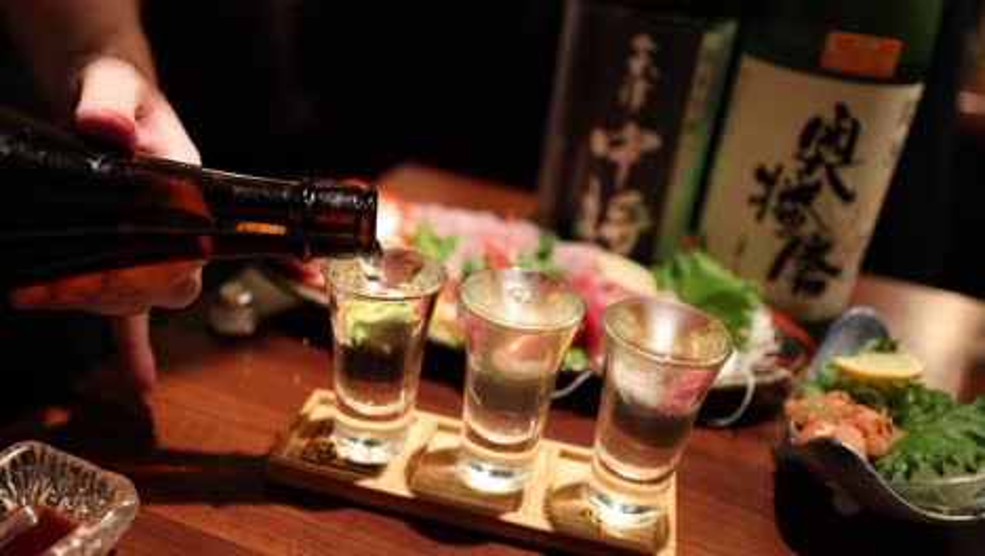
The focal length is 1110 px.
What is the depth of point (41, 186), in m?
0.387
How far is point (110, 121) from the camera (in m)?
0.384
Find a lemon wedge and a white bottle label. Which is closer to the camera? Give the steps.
Lemon wedge: pixel (880, 367), depth ≈ 48.3 cm
White bottle label: pixel (802, 182), depth ≈ 59.4 cm
Depths: 48.3 < 59.4
Answer: lemon wedge
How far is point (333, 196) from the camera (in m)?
0.380
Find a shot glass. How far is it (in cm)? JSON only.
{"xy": [649, 403], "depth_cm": 40.3}
